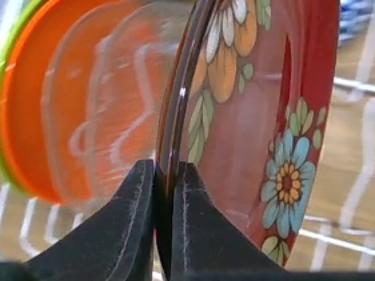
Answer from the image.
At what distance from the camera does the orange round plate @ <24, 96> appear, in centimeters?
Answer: 30.2 centimeters from the camera.
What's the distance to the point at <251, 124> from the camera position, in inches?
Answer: Depth: 7.9 inches.
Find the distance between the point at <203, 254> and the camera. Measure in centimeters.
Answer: The point at <203, 254> sits about 8.3 centimeters away.
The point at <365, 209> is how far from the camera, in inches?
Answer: 15.1 inches from the camera.
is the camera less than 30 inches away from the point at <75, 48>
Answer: yes
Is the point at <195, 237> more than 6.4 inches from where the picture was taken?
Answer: no
